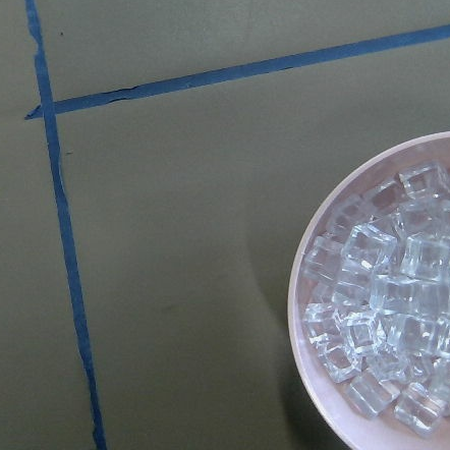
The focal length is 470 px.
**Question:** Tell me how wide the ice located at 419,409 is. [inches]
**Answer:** roughly 1.2 inches

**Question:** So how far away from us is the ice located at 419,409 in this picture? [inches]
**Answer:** Looks like 12.0 inches.

